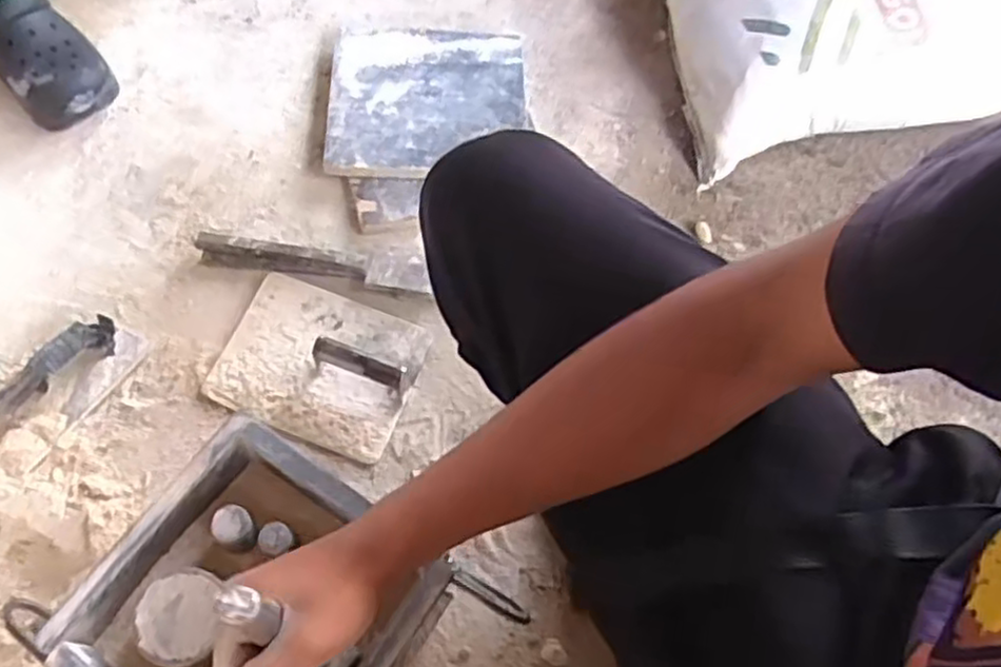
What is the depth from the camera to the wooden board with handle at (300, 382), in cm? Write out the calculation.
Edge pixels: (232, 331), (404, 404)
True span across the view: about 19.8 cm
Span in the image = sqrt((404 - 232)^2 + (404 - 331)^2) = 187 px
Focal length: about 750 px
Distance = focal length * true span / span in the image = 750 * 19.8 / 187 = 79.4 cm
